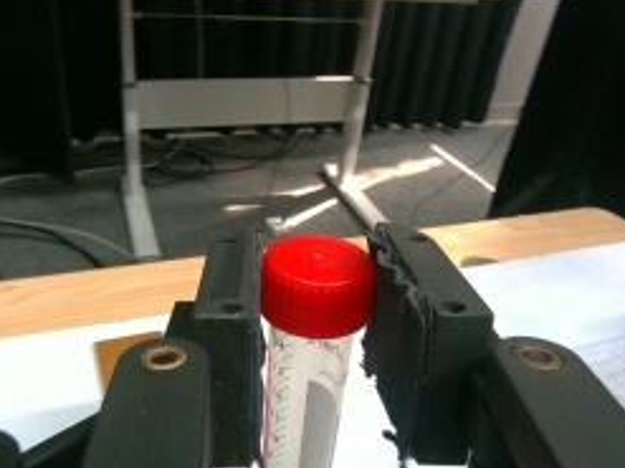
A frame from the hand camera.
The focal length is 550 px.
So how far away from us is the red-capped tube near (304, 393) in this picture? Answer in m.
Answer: 0.101 m
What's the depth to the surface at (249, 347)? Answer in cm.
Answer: 7.5 cm
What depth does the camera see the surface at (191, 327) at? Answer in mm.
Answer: 74 mm
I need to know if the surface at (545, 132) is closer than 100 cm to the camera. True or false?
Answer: False
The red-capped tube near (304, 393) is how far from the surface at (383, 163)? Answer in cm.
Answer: 220.3 cm
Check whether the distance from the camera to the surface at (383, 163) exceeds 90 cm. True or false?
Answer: True
